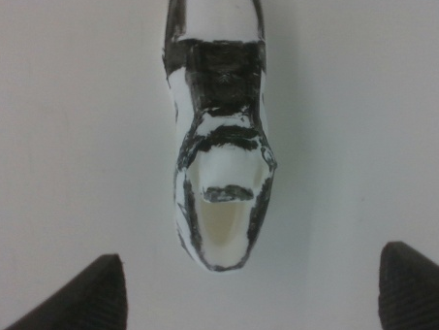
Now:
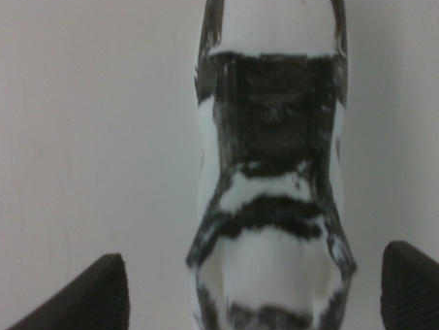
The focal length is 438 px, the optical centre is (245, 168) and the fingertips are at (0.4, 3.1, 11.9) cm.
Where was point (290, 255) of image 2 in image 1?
[240, 159]
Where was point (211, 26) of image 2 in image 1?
[178, 22]
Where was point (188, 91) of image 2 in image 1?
[156, 64]
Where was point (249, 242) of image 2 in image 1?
[216, 153]
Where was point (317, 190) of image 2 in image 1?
[253, 122]
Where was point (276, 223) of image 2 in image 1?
[231, 142]
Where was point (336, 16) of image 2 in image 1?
[258, 16]
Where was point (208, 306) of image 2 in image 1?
[190, 195]
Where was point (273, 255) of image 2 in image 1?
[231, 159]
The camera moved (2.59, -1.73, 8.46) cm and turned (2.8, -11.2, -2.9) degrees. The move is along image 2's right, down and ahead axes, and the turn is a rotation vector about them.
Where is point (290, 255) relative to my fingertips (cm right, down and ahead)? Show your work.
Match in image 1: (240, 159)
Lens distortion: small
Corrected for the turn = (240, 159) rotated by (-2.8, 11.2, 2.9) degrees = (326, 182)
Disparity in y = 182 - 255 = -73 px
Pixels from centre = 182 - 168 = 14 px
Depth = (focal length × move down - pixels from centre × move ahead) / disparity = (438 × (-1.73) - 14 × 8.46) / (-73) = (-757.74 - 118.44) / (-73) = -876.18 / (-73) = 12.0 cm
Right of the camera = (x - centre x) × depth / focal length = (290 - 245) × 12.0 / 438 = 1.2 cm
Down from the camera = (y - centre y) × depth / focal length = (255 - 168) × 12.0 / 438 = 2.4 cm
Offset = (right, down, depth) - fingertips = (1.2, 2.4, 12.0) - (0.4, 3.1, 11.9) = (0.8, -0.7, 0.1) cm
Between the fingers? yes
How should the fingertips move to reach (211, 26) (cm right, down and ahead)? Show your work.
Match in image 1: (178, 22)
Lens distortion: small
Corrected for the turn = (178, 22) rotated by (-2.8, 11.2, 2.9) degrees = (271, 46)
Disparity in x = 271 - 211 = 60 px
Pixels from centre = 271 - 245 = 26 px
Depth = (focal length × move right - pixels from centre × move ahead) / disparity = (438 × 2.59 - 26 × 8.46) / 60 = (1134.42 - 219.96) / 60 = 914.46 / 60 = 15.2 cm
Right of the camera = (x - centre x) × depth / focal length = (211 - 245) × 15.2 / 438 = -1.2 cm
Down from the camera = (y - centre y) × depth / focal length = (26 - 168) × 15.2 / 438 = -4.9 cm
Offset = (right, down, depth) - fingertips = (-1.2, -4.9, 15.2) - (0.4, 3.1, 11.9) = (-1.6, -8.0, 3.3) cm
Between the fingers? no
